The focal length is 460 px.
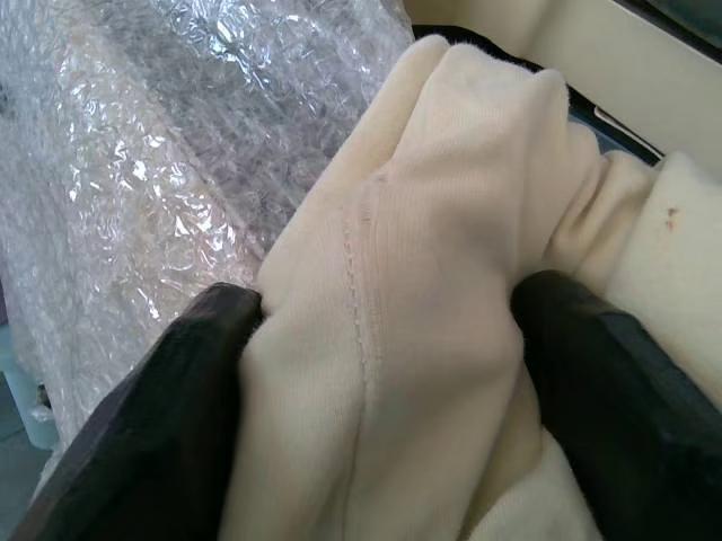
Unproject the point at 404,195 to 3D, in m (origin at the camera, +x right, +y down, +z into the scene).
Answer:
(0.007, -0.011, 0.074)

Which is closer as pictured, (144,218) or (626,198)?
(626,198)

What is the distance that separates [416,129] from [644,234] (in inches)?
1.85

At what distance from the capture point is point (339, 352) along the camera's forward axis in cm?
6.5

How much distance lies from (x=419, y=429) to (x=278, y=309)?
29mm

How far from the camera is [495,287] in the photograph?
0.078 metres

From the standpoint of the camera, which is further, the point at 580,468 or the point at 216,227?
the point at 216,227

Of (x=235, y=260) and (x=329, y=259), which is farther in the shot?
(x=235, y=260)

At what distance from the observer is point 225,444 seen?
2.57 inches

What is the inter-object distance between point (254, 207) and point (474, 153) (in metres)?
0.054

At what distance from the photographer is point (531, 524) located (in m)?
0.066

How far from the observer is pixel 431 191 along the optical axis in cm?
7.5

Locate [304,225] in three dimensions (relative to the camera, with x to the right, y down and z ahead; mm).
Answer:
(-11, -7, 88)

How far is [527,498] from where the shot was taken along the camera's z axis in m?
0.068

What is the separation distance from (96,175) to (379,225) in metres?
0.095

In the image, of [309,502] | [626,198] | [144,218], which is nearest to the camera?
[309,502]

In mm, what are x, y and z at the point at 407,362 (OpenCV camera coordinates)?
(6, 14, 65)

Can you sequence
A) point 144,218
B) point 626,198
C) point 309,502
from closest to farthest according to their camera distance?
point 309,502 → point 626,198 → point 144,218

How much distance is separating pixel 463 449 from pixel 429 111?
0.062m

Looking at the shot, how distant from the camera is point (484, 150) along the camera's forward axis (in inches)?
3.22

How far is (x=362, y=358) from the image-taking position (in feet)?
0.210

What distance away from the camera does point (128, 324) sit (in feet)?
0.377

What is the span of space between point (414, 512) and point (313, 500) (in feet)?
0.053
